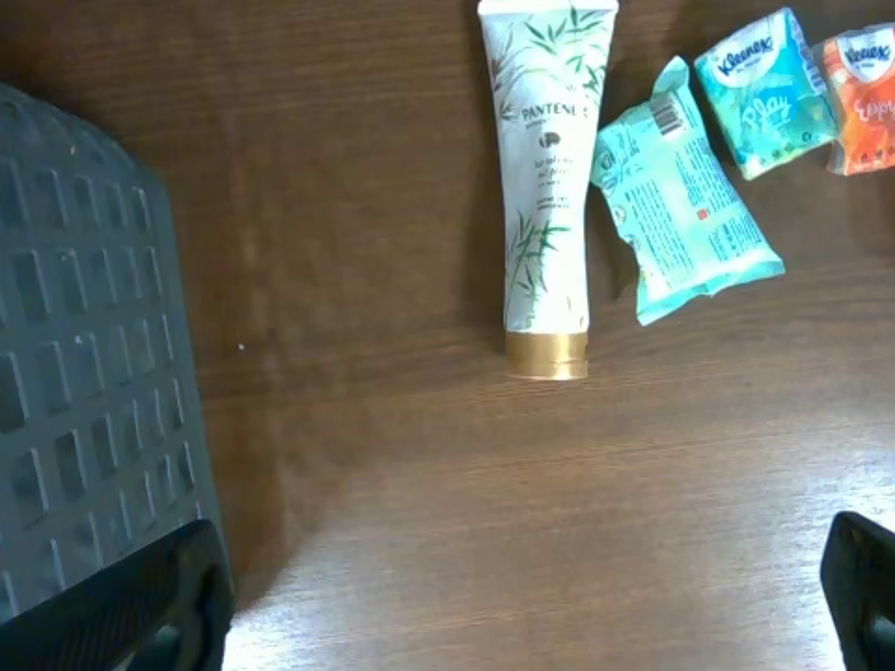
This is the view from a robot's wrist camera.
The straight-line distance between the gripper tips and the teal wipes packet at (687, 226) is 26 centimeters.
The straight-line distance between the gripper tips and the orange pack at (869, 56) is 35 centimeters.
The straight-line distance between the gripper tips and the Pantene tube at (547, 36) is 31 centimeters.
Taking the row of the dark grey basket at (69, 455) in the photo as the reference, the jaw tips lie below it.
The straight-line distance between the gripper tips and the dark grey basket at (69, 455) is 24 centimeters.
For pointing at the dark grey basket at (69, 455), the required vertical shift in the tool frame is down.
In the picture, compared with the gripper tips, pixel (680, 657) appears lower.
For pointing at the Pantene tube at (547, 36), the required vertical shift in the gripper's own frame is up.
